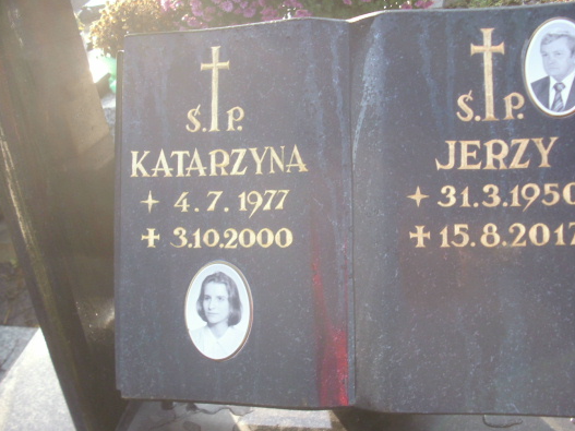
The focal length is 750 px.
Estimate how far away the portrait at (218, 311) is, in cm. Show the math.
Edge pixels: (218, 262), (218, 360)
Actual size ≈ 14.6 cm
Apparent size = 360 - 262 = 98 px
Distance = focal length × actual size / apparent size = 750 × 14.6 / 98 = 111.7 cm
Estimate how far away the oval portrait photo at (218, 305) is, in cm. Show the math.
Edge pixels: (218, 261), (218, 360)
Actual size ≈ 14.6 cm
Apparent size = 360 - 261 = 99 px
Distance = focal length × actual size / apparent size = 750 × 14.6 / 99 = 110.6 cm
